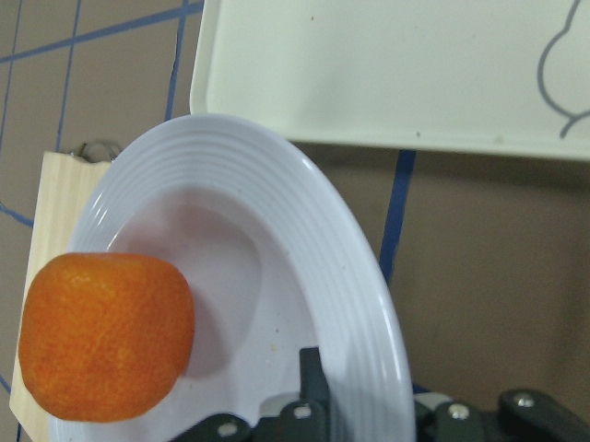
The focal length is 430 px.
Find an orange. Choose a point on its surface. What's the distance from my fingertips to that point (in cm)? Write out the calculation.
Where the fingertips would meet: pixel (329, 378), depth: about 16.0 cm
Orange: pixel (107, 331), depth: about 16.3 cm
Forward = object depth - fingertip depth = 16.3 - 16.0 = 0.3 cm
Right of the fingertips: about -8.5 cm
Down from the fingertips: about -1.7 cm
Distance = sqrt(forward^2 + right^2 + down^2) = sqrt(0.3^2 + (-8.5)^2 + (-1.7)^2) = 8.7 cm
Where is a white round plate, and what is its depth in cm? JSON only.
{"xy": [209, 193], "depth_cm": 16.4}
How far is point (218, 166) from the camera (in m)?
0.157
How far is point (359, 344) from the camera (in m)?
0.117
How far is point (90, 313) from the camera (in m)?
0.163
